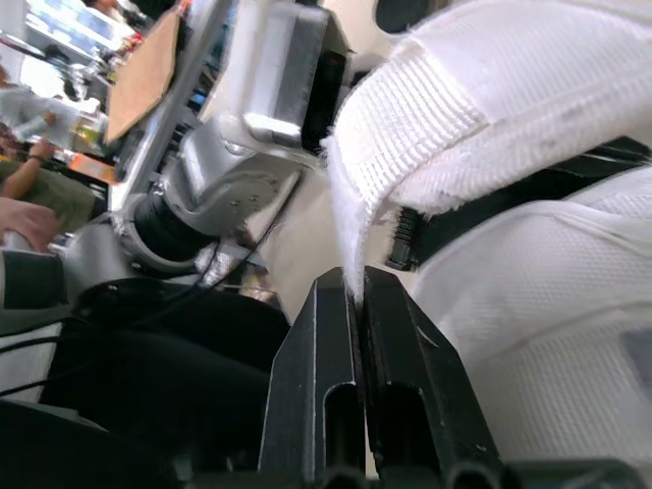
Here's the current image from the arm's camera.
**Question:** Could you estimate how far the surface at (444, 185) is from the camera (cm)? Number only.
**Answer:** 7

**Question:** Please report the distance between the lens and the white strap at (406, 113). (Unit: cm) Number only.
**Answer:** 8

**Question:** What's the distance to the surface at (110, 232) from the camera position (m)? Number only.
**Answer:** 0.28

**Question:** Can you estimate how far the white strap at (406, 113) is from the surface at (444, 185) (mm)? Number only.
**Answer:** 16

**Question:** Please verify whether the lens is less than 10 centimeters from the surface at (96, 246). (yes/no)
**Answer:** no

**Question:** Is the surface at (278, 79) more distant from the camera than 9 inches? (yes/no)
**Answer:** no

